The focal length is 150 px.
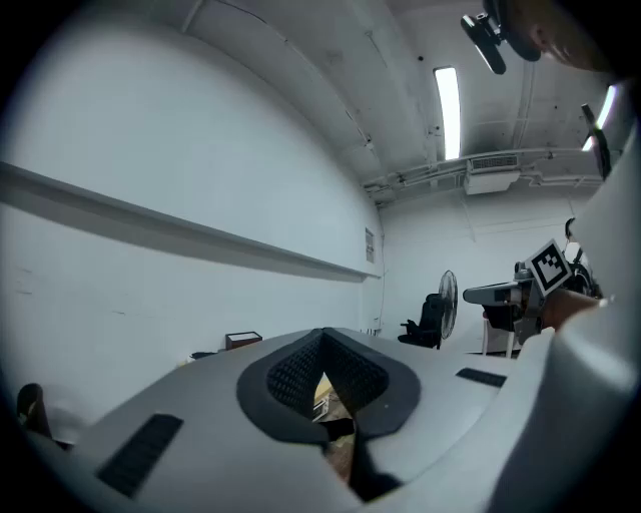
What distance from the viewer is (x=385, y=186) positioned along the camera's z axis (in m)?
2.430

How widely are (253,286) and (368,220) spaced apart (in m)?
2.053

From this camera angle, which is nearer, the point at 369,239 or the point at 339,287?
the point at 339,287

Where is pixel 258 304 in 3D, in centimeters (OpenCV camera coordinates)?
(-44.5, 34.9, 100.8)

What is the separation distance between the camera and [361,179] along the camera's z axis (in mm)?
2378

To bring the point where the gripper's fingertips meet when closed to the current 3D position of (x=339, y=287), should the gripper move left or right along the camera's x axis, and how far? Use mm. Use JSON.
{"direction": "right", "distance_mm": 210}

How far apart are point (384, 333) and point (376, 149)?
3085 mm

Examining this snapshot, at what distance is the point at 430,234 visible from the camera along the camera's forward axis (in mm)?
2384

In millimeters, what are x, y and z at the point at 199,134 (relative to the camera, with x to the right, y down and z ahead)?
(-695, -692, 583)

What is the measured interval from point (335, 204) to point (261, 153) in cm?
93.9

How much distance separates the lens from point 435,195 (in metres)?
2.413

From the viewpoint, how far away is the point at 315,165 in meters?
1.440

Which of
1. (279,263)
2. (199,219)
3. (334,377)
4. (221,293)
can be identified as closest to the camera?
(334,377)

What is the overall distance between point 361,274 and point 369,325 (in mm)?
933

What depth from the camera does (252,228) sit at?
2.833ft

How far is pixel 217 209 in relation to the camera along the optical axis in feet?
2.295

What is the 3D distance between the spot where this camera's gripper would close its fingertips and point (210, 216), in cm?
84.4

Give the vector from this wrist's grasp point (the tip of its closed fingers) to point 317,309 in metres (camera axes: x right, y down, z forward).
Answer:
(-0.041, 0.494, 1.375)

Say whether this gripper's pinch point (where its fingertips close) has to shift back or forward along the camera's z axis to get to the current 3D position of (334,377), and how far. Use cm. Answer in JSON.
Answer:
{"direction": "back", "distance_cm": 2.0}

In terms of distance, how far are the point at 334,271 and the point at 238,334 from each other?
1.193m

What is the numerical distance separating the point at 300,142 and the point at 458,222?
2793 mm

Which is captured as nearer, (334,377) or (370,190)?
(334,377)

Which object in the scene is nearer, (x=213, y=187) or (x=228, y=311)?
(x=213, y=187)

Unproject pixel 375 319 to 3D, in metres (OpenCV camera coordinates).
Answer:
(0.952, 1.131, 2.477)

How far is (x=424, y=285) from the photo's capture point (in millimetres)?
2308

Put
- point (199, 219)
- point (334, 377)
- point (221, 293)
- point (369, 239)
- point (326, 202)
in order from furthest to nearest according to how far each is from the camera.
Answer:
point (369, 239), point (326, 202), point (221, 293), point (199, 219), point (334, 377)

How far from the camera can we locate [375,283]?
101.31 inches
